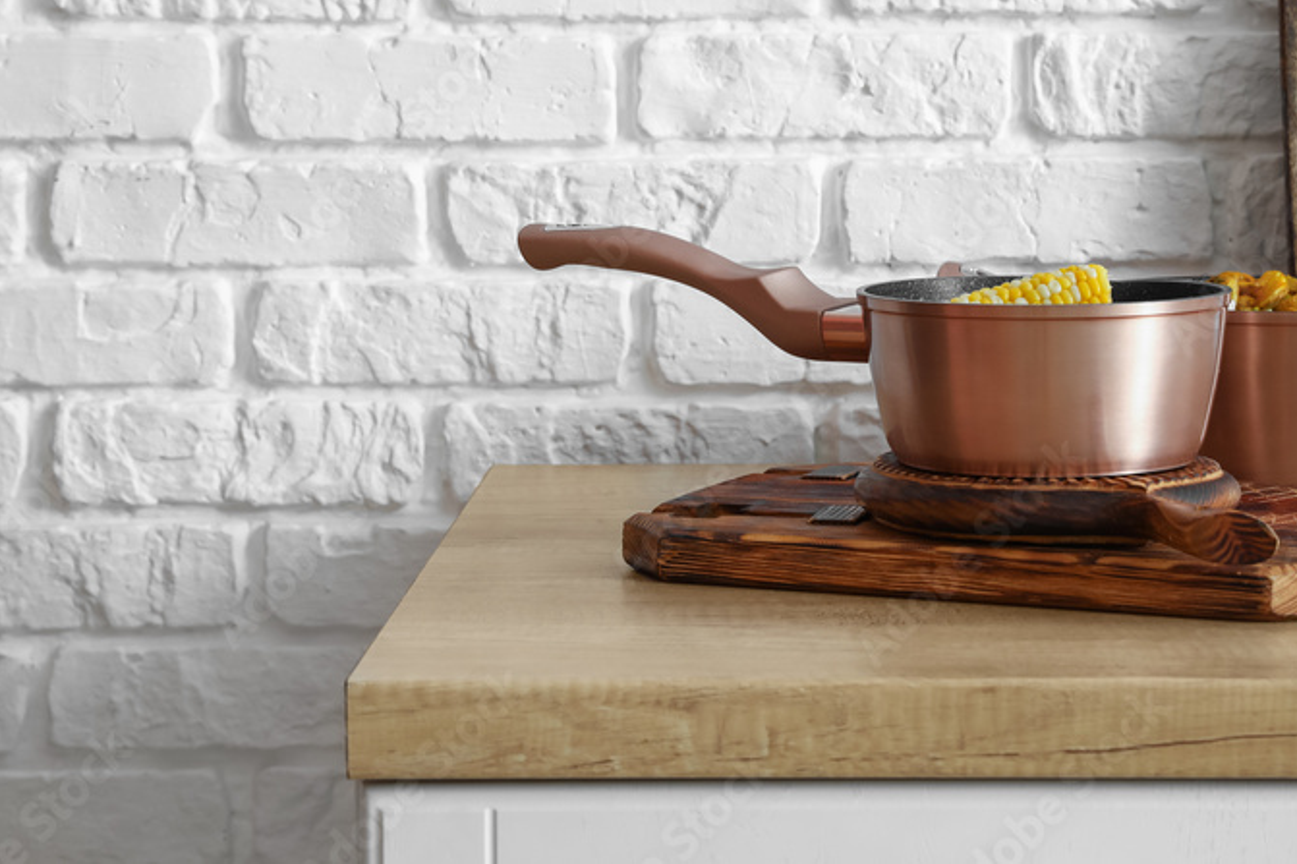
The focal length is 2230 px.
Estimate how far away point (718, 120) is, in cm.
133.1
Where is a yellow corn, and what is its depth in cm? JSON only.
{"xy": [1048, 288], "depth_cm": 101.5}
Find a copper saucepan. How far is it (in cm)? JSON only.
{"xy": [971, 358], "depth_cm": 98.7}
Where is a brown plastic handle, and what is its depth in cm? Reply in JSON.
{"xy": [716, 279], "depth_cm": 111.1}
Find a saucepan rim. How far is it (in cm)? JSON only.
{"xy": [988, 312], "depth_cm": 97.8}
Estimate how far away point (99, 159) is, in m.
1.326
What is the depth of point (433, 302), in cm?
133.3
